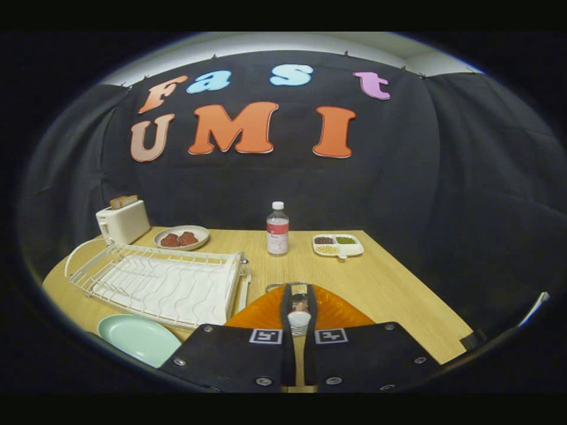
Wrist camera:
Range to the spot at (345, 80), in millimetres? Close to 595 millimetres.
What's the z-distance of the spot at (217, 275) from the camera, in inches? Approximately 16.2 inches.
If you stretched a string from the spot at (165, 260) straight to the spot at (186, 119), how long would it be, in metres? roughly 0.636 metres
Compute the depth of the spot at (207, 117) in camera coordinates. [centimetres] Estimated at 64.7 centimetres.
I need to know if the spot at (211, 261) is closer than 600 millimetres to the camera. yes
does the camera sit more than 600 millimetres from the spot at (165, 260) no
